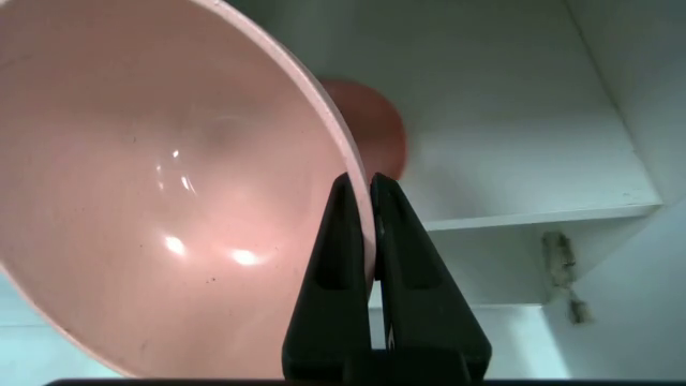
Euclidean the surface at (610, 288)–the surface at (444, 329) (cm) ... 33
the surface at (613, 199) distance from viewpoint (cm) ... 24
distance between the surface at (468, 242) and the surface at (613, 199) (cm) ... 29
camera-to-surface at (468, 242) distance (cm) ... 53
